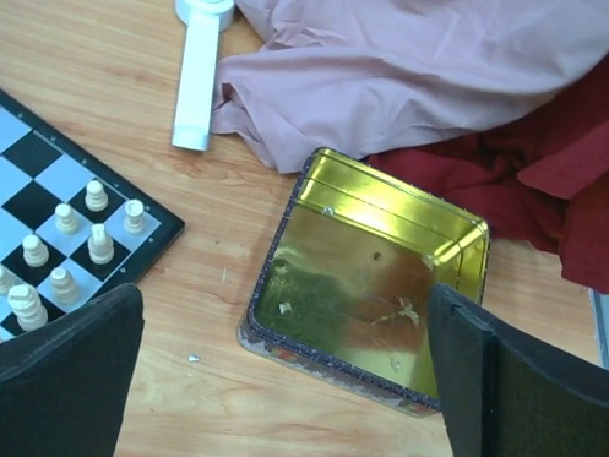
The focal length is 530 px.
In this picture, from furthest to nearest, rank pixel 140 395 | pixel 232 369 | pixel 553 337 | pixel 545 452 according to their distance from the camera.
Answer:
pixel 553 337 > pixel 232 369 > pixel 140 395 > pixel 545 452

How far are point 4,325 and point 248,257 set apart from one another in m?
0.182

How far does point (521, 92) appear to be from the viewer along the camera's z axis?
1.321ft

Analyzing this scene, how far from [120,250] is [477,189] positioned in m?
0.328

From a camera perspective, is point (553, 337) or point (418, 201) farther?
point (553, 337)

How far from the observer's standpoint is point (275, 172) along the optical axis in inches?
19.00

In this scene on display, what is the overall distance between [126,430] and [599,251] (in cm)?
35.1

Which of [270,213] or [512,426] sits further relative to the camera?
[270,213]

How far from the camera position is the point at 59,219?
0.376 metres

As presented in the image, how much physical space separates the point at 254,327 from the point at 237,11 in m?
0.353

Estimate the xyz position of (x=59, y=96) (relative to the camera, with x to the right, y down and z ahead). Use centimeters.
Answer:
(-21.3, -11.5, 45.5)

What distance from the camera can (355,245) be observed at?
0.467 m

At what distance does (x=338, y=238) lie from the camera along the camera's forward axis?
0.466 m

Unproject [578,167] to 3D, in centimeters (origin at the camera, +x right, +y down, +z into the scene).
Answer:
(17.8, -4.0, 34.0)

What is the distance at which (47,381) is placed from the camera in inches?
3.68

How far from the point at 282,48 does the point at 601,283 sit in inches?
13.62

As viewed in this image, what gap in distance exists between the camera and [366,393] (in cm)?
40.4

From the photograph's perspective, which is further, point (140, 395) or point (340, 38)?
point (340, 38)

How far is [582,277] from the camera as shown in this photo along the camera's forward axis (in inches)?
15.26

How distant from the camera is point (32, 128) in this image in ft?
1.369

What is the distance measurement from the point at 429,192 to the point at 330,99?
0.389 ft

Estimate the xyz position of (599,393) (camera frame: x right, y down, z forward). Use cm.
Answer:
(4.2, 2.3, 7.4)

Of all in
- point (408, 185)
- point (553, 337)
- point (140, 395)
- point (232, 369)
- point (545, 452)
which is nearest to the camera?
point (545, 452)
